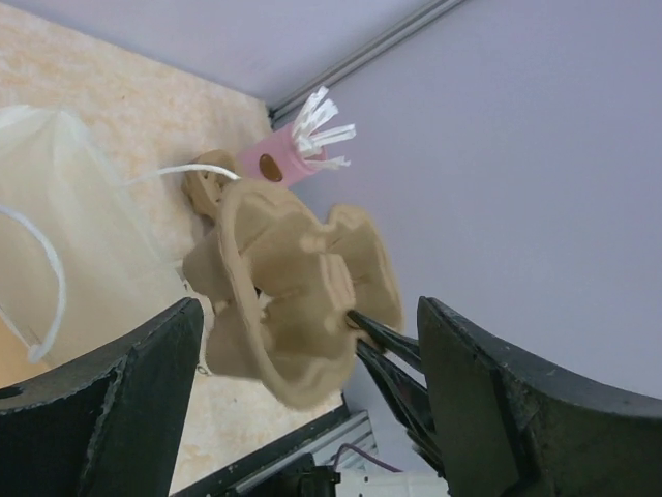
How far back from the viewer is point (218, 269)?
7.54 inches

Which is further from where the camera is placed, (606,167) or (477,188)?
(477,188)

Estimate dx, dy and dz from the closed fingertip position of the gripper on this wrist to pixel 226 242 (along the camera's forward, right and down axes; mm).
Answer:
(41, -37, -22)

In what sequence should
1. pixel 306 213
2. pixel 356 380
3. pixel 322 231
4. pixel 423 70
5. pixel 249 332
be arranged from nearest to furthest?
pixel 249 332 < pixel 306 213 < pixel 322 231 < pixel 423 70 < pixel 356 380

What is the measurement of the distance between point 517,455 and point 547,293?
0.790 meters

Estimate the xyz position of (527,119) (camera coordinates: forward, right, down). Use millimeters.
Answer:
(804, 345, -228)

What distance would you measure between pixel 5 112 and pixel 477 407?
1.167 ft

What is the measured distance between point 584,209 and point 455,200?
217 mm

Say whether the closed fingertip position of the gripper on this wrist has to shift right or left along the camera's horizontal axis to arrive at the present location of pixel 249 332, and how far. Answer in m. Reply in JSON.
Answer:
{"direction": "left", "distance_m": 0.026}

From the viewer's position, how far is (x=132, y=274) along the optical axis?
38.3cm

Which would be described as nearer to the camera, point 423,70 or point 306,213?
point 306,213

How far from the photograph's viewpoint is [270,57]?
902 millimetres

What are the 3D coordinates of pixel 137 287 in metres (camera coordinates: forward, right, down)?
(0.388, -0.173, 0.034)

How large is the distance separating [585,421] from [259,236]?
180 millimetres

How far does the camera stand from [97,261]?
381 millimetres

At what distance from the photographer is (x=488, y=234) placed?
0.841 metres

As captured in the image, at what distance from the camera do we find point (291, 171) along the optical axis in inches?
32.75

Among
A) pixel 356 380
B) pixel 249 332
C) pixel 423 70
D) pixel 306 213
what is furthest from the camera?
pixel 356 380

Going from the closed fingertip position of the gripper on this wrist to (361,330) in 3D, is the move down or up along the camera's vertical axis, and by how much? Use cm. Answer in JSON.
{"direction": "down", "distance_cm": 2.9}

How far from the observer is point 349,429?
36.13 inches

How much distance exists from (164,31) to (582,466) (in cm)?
86.0

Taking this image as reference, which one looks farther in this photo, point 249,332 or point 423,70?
point 423,70

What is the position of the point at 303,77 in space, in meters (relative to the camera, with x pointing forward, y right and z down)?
(1.007, -0.064, -0.387)

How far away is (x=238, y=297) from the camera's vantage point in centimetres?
18.6

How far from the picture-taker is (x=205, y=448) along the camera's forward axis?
638mm

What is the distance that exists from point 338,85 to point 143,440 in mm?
1012

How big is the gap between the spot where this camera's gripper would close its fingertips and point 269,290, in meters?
0.103
